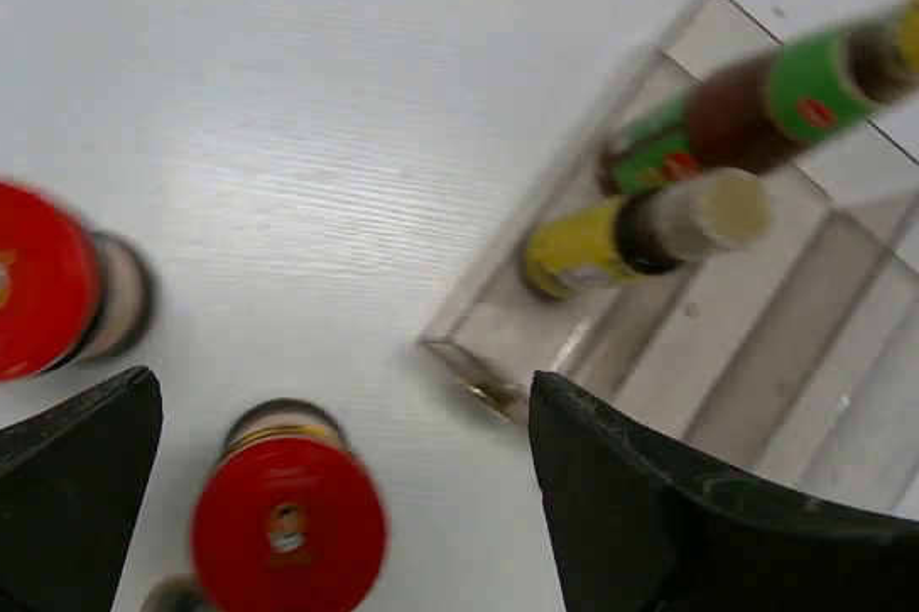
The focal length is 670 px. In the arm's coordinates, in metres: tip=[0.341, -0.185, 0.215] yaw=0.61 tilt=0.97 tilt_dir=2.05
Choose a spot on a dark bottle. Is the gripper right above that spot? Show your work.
Dark bottle: pixel (771, 107)
Going straight down, the gripper lands at: (291, 367)
Gap right in the picture ~ 0.171 m
Gap up in the picture ~ 0.099 m
Picture right, in the arm's axes = (cos(yaw), sin(yaw)) = (cos(0.61), sin(0.61)) = (0.820, 0.573)
Picture up, in the arm's axes = (-sin(yaw), cos(yaw)) = (-0.573, 0.820)
Move = gap right * picture right + gap up * picture up = 0.171 * (0.820, 0.573) + 0.099 * (-0.573, 0.820) = (0.083, 0.179) m
Goal = tip + move = (0.341, -0.185) + (0.083, 0.179) = (0.424, -0.006) m
Length of the move = sqrt(0.083**2 + 0.179**2) = 0.197 m
Lined up (within 0.02 m)? 0.197 >= 0.02, so no
